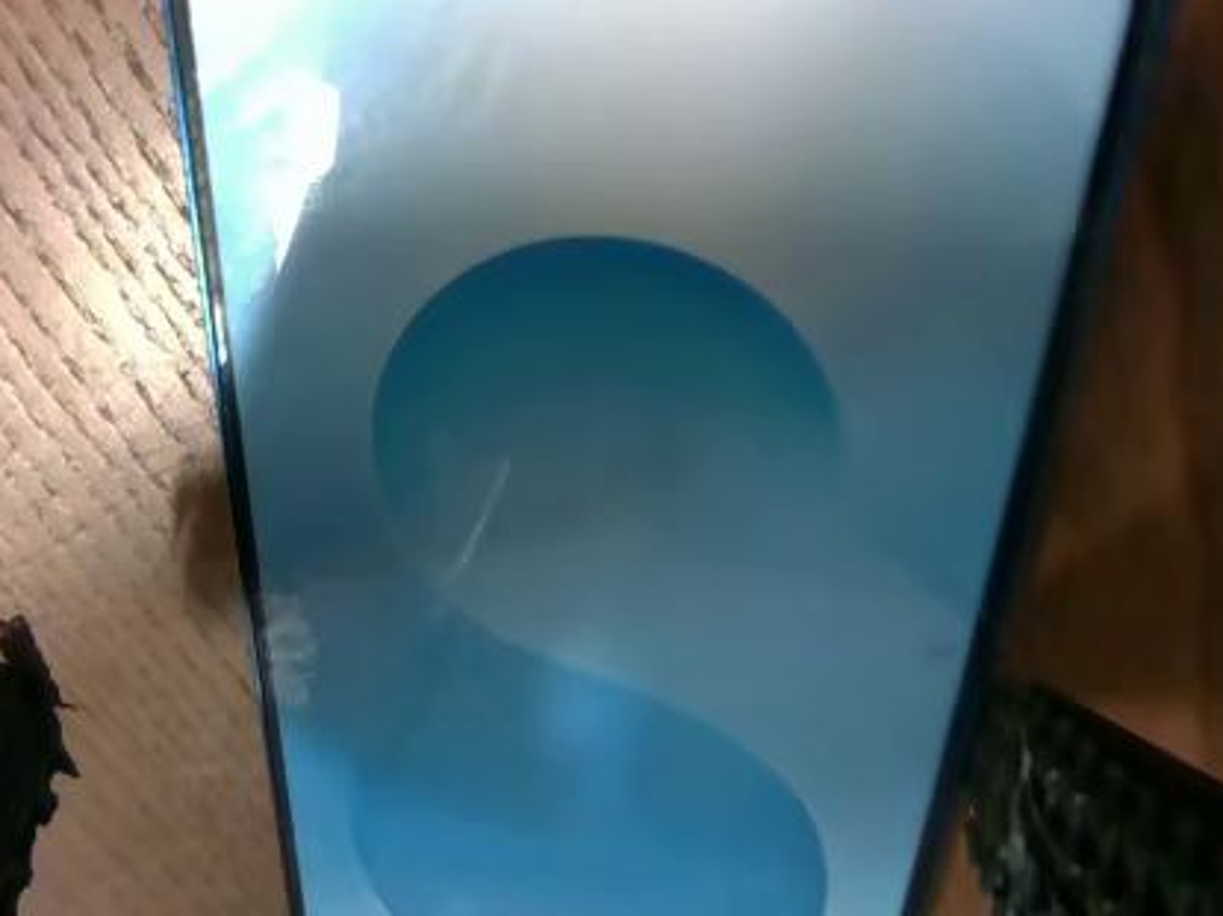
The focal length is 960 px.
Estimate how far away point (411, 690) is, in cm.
11.0
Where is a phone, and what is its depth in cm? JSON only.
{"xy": [658, 139], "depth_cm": 8.1}
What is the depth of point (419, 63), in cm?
8.1
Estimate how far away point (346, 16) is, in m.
0.080
